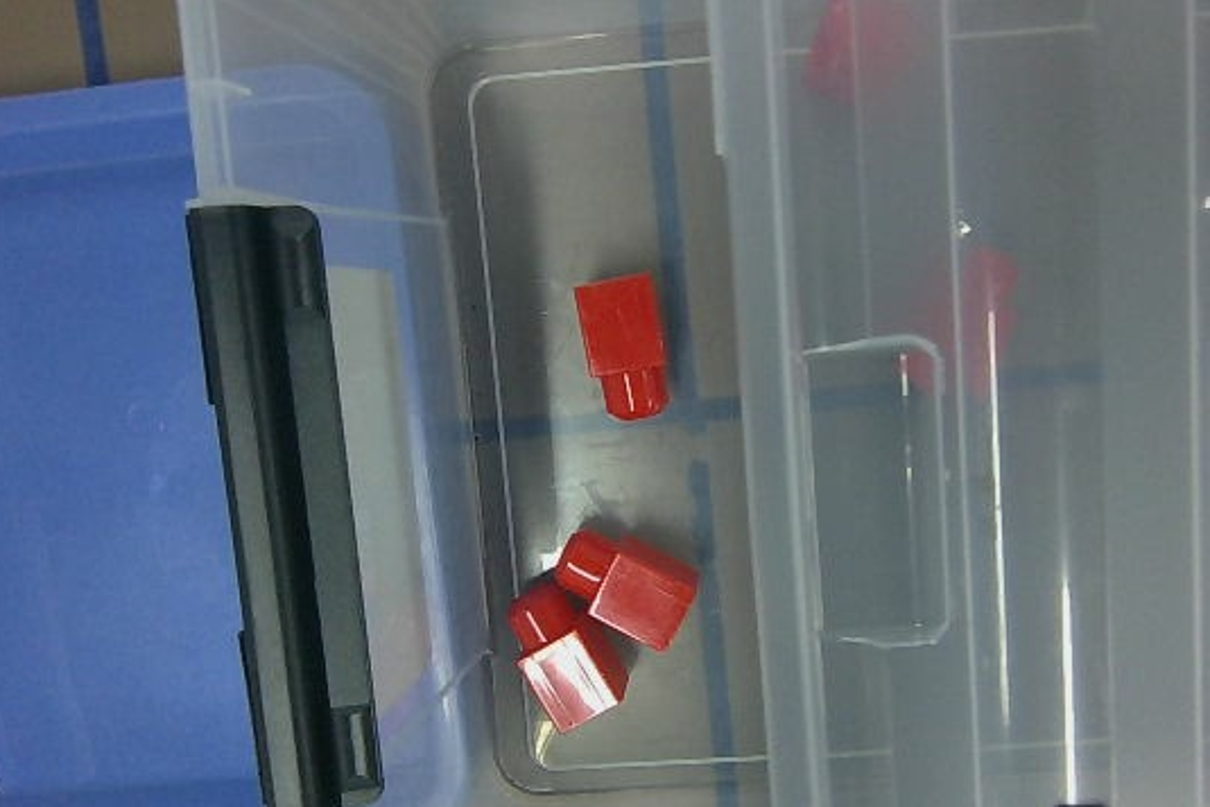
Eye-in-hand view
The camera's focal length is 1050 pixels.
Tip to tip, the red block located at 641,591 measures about 5.6 centimetres.
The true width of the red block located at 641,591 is 3.7 centimetres.
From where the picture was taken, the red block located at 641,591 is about 42.5 centimetres away.
